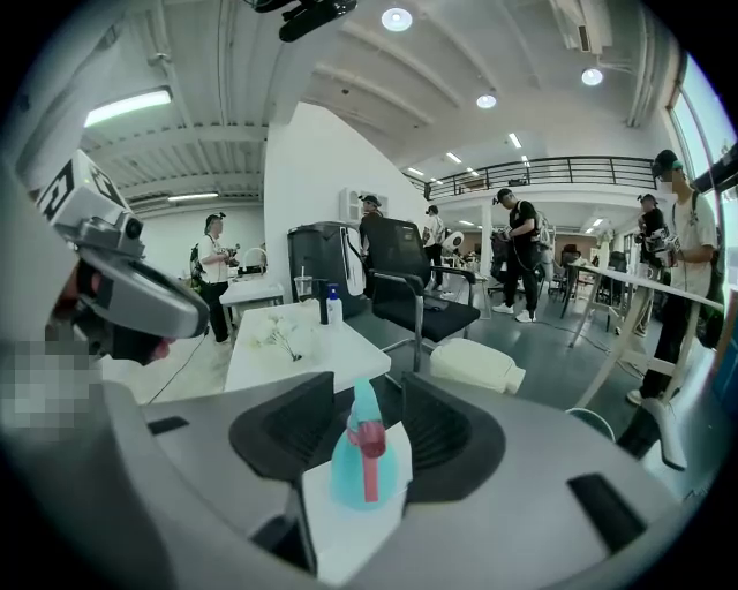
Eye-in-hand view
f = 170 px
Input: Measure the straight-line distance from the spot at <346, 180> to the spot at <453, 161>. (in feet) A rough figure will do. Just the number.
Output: 15
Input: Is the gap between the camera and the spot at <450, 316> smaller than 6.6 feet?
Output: Yes
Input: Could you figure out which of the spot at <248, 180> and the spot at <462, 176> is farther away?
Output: spot at <462, 176>
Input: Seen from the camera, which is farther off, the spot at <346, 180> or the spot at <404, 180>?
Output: spot at <404, 180>
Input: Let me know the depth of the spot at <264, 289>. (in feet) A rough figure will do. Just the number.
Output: 4
